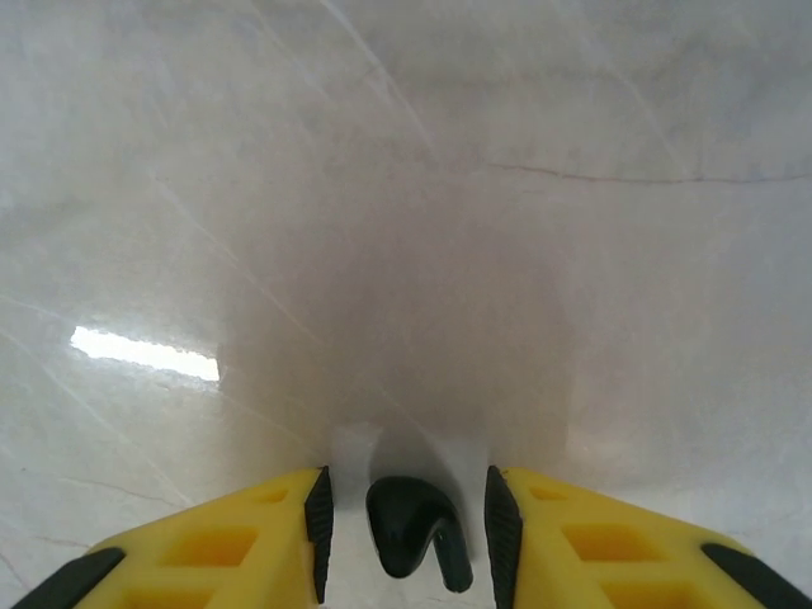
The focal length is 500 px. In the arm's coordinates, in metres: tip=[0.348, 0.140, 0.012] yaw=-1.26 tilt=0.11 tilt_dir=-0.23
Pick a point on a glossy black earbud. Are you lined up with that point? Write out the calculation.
Glossy black earbud: pixel (410, 513)
Going straight down, the gripper lands at: (408, 494)
Gap right in the image: about 0.000 m
Gap up in the image: about 0.000 m
Image right, in the arm's axes = (cos(yaw), sin(yaw)) = (cos(-1.26), sin(-1.26)) = (0.306, -0.952)
Image up, in the arm's axes = (-sin(yaw), cos(yaw)) = (0.952, 0.306)
Move = gap right * image right + gap up * image up = 0.000 * (0.306, -0.952) + 0.000 * (0.952, 0.306) = (0.000, 0.000) m
Target = tip + move = (0.348, 0.140) + (0.000, 0.000) = (0.348, 0.140) m
Length of the move = sqrt(0.000^2 + 0.000^2) = 0.000 m
Lined up (within 0.02 m)? 0.000 < 0.02, so yes
